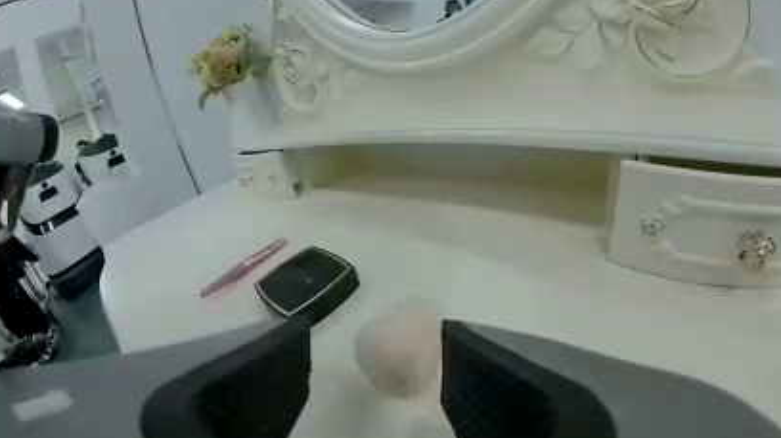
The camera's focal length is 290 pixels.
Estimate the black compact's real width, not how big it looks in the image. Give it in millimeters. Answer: 64 millimeters
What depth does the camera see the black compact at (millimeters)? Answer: 204 millimeters
